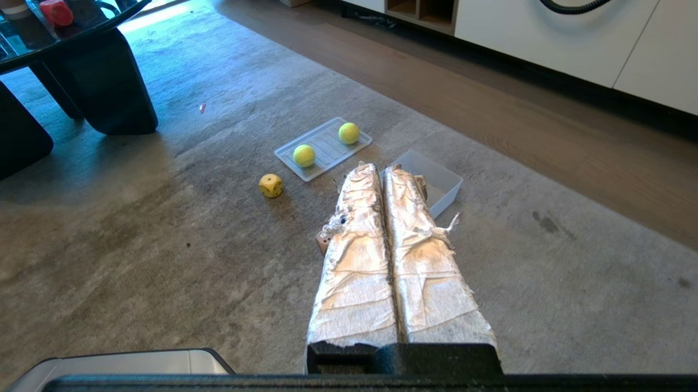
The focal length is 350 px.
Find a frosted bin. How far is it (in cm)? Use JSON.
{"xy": [444, 181], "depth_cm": 94.9}
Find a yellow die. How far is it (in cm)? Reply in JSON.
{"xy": [270, 181], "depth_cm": 96.9}
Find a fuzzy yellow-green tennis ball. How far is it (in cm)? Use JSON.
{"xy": [304, 153], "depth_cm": 102.8}
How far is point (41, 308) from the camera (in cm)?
81.4
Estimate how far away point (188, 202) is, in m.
1.009
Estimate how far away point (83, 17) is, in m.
0.863
